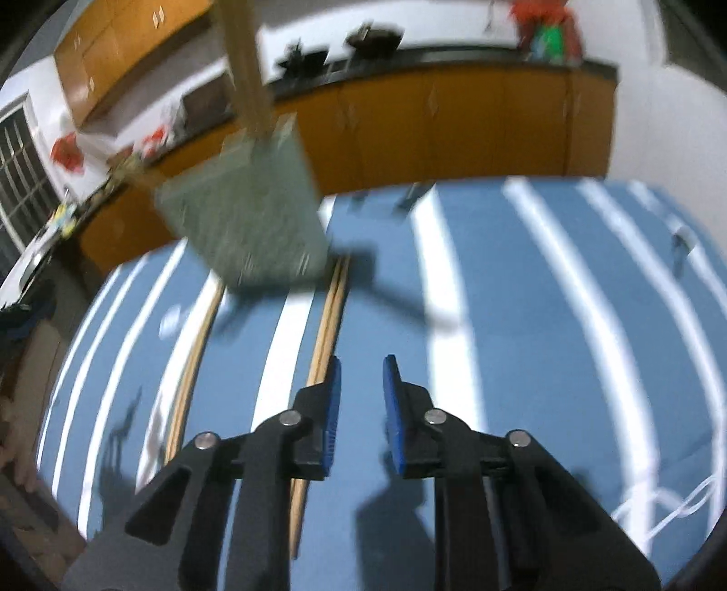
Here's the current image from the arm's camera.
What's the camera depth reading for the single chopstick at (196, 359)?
about 229 mm
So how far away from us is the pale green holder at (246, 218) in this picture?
about 200 mm
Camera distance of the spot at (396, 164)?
about 1299 mm
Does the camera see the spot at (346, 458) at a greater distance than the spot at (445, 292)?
no
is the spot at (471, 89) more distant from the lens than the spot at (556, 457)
yes
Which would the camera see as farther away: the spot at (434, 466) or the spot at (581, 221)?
the spot at (581, 221)
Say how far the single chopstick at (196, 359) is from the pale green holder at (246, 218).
about 142 mm
